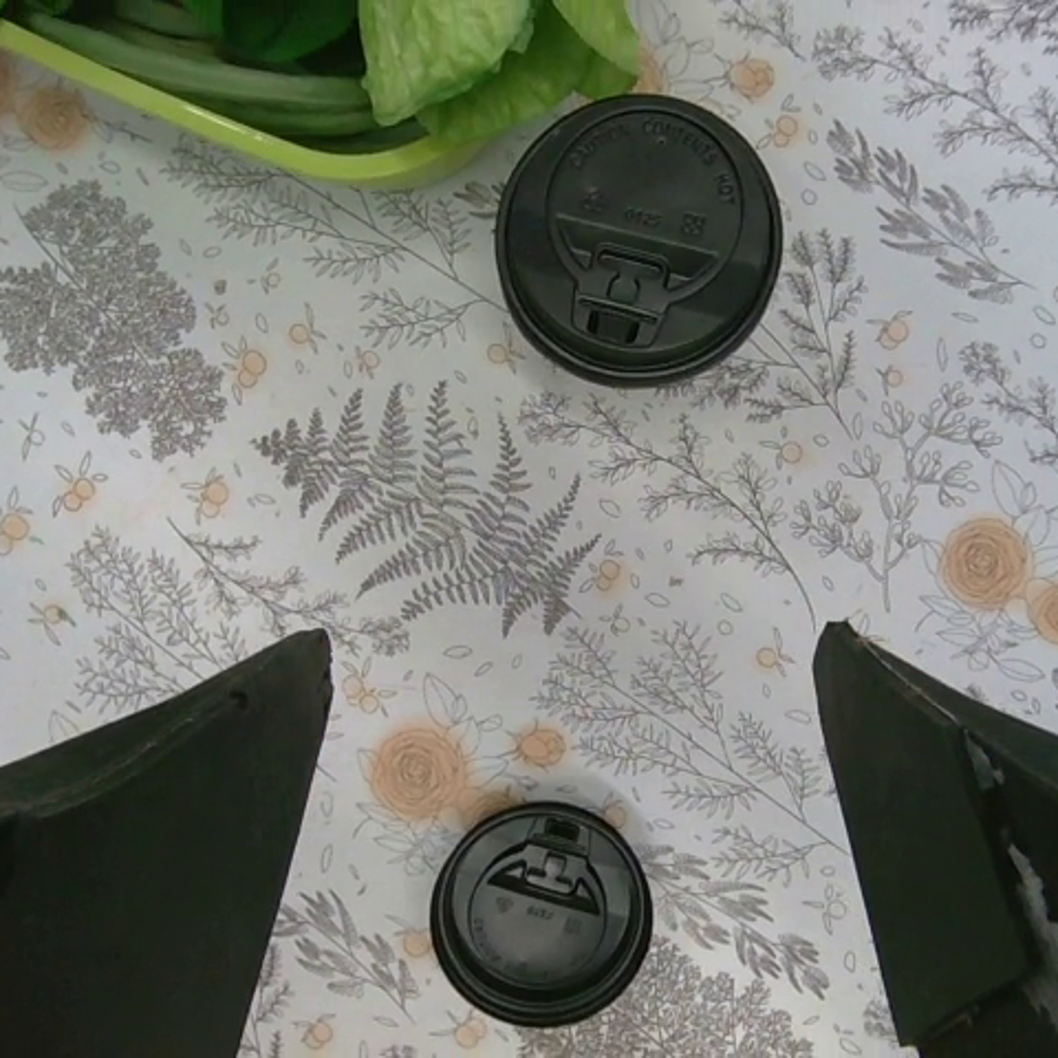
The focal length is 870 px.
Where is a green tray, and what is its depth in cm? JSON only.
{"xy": [415, 164], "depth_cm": 29.9}
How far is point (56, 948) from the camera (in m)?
0.072
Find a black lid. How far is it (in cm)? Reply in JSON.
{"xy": [640, 210], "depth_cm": 26.1}
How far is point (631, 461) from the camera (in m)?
0.379
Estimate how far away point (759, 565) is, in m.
0.379
